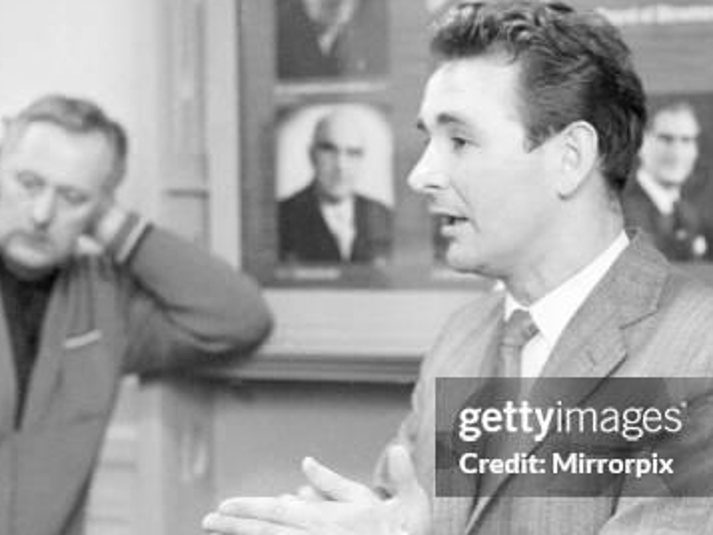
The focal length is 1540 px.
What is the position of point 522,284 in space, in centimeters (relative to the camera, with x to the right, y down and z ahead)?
(15, 2, 144)

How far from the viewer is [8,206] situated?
2.21 meters

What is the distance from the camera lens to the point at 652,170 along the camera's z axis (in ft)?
7.28

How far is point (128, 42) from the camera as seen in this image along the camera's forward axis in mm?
2641

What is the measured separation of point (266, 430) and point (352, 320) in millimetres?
259

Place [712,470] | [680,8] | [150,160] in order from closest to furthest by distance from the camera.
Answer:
[712,470] → [680,8] → [150,160]

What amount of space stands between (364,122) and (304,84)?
0.12m

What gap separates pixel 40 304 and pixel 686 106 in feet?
3.21

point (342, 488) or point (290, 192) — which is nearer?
point (342, 488)

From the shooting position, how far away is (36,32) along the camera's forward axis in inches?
107

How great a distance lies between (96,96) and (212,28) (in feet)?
0.96

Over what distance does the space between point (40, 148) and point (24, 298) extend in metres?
0.22

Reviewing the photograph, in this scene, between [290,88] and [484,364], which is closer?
[484,364]

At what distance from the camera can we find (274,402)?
8.33 ft

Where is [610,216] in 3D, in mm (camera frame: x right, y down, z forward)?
(235, -47, 1438)

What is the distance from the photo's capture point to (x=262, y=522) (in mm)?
1285

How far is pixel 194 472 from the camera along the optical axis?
2535 mm

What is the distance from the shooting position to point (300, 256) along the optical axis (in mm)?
2482

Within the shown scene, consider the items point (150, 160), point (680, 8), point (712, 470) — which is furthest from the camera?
point (150, 160)

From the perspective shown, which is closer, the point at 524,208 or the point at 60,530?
the point at 524,208

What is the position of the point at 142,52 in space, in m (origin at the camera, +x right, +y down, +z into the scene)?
(-0.34, -0.34, 2.43)

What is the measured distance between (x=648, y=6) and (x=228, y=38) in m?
0.68

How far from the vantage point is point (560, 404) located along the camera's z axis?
135 centimetres
